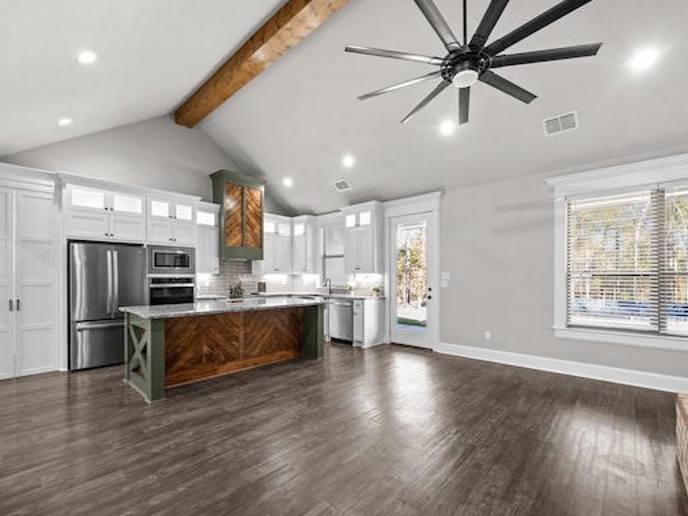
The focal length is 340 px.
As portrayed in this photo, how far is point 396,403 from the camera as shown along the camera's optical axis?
3.44m

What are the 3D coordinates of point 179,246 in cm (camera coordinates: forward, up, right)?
(590, 19, -276)

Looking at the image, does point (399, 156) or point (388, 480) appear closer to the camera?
point (388, 480)

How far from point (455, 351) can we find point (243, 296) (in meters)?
4.10

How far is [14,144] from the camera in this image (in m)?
4.52

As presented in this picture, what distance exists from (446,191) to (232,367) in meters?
4.28

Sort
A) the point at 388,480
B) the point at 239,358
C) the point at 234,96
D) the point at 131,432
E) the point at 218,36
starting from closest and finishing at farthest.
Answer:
1. the point at 388,480
2. the point at 131,432
3. the point at 218,36
4. the point at 239,358
5. the point at 234,96

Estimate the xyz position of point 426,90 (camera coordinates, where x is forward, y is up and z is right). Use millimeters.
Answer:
(4213, 2030, 1005)

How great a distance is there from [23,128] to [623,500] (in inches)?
257

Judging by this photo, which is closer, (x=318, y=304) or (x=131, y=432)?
(x=131, y=432)

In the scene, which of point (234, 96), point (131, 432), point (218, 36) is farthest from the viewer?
point (234, 96)

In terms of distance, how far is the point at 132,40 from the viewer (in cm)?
328

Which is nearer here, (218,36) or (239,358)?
(218,36)

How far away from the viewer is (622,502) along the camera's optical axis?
1.91 m

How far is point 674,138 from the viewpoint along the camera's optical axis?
372cm

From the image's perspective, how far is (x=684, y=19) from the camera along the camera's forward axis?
2.79 m

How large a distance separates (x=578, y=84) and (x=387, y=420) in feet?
12.7

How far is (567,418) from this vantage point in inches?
121

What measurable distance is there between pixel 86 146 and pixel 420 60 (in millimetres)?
5426

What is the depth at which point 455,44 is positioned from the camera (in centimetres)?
226

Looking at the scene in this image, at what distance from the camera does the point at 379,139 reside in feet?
17.2

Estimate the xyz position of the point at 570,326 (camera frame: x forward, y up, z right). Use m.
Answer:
(4.50, -0.92, 3.03)

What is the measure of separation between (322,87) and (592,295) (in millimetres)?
4510
